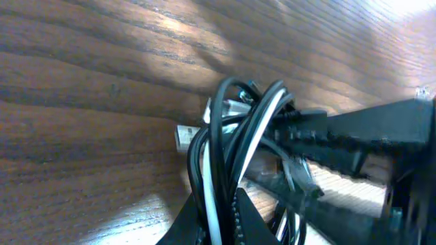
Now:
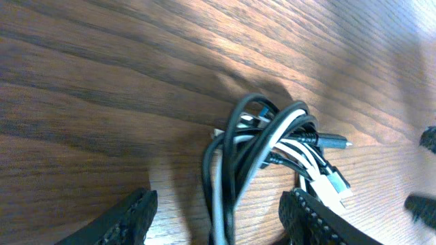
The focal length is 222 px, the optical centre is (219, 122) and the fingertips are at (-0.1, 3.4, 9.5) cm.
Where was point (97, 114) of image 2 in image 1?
[17, 115]
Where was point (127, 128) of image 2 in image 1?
[58, 128]
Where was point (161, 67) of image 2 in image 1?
[97, 56]
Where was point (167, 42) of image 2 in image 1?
[102, 26]
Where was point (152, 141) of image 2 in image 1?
[94, 141]
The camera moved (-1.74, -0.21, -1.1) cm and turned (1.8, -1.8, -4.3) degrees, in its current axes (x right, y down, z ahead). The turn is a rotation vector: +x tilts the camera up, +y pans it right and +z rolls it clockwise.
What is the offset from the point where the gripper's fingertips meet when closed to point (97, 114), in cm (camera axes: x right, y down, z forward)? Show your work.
In image 1: (17, 115)
Lens distortion: small
Without the rotation = (17, 115) rotated by (-1.8, 1.8, 4.3) degrees = (30, 108)
Disparity in x = 30 - 97 = -67 px
Pixels from centre = 30 - 219 = -189 px
Depth = (focal length * move right - pixels from centre * move ahead) / disparity = (222 * (-1.74) - (-189) * (-1.1)) / (-67) = (-386.28 - 207.9) / (-67) = -594.18 / (-67) = 8.9 cm
Right of the camera = (x - centre x) * depth / focal length = (97 - 219) * 8.9 / 222 = -4.9 cm
Down from the camera = (y - centre y) * depth / focal length = (114 - 122) * 8.9 / 222 = -0.3 cm
From the fingertips = (right, down, depth) - fingertips = (-4.9, -0.3, 8.9) - (-0.1, 3.4, 9.5) = (-4.8, -3.7, -0.6) cm
Between the fingers? no
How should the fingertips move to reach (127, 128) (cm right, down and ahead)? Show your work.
In image 1: (58, 128)
Lens distortion: small
Without the rotation = (58, 128) rotated by (-1.8, 1.8, 4.3) degrees = (68, 123)
Disparity in x = 68 - 127 = -59 px
Pixels from centre = 68 - 219 = -151 px
Depth = (focal length * move right - pixels from centre * move ahead) / disparity = (222 * (-1.74) - (-151) * (-1.1)) / (-59) = (-386.28 - 166.1) / (-59) = -552.38 / (-59) = 9.4 cm
Right of the camera = (x - centre x) * depth / focal length = (127 - 219) * 9.4 / 222 = -3.9 cm
Down from the camera = (y - centre y) * depth / focal length = (128 - 122) * 9.4 / 222 = 0.3 cm
From the fingertips = (right, down, depth) - fingertips = (-3.9, 0.3, 9.4) - (-0.1, 3.4, 9.5) = (-3.8, -3.1, -0.1) cm
Between the fingers? no
